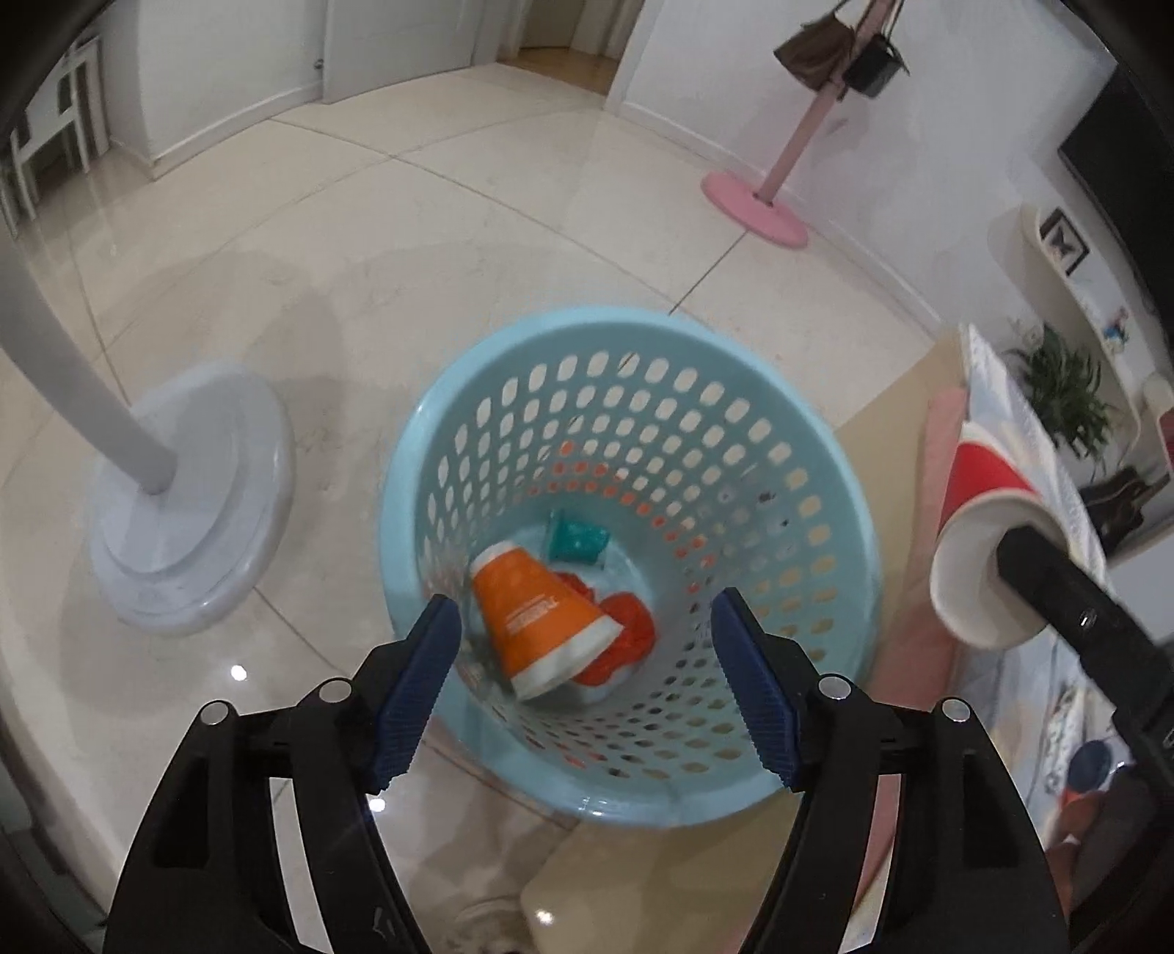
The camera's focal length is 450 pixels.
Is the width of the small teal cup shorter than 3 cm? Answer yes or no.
No
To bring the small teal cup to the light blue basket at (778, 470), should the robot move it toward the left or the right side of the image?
Right
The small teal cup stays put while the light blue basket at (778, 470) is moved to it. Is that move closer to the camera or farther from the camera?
Farther
